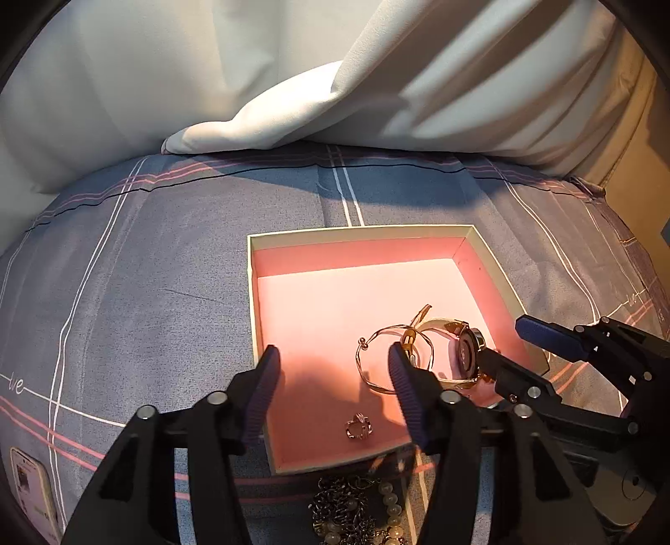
1. Out of point (x=470, y=214) and point (x=262, y=334), which one is the farther away? Tell me briefly.
The more distant is point (x=470, y=214).
2. please estimate depth for point (x=486, y=373)
Tell me briefly.
Approximately 140 millimetres.
3. So how far away from us is point (x=361, y=187) in this picture? Tell me briefly.
The depth is 289 millimetres.
4. From this vantage point, how far off is point (x=406, y=125)? Tell me briefly.
Roughly 248 millimetres from the viewpoint.
